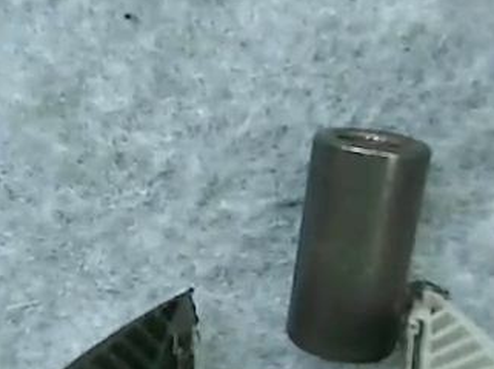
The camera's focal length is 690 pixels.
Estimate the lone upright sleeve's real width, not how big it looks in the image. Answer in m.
Probably around 0.021 metres.
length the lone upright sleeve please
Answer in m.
around 0.043 metres
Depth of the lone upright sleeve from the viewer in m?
About 0.124 metres.
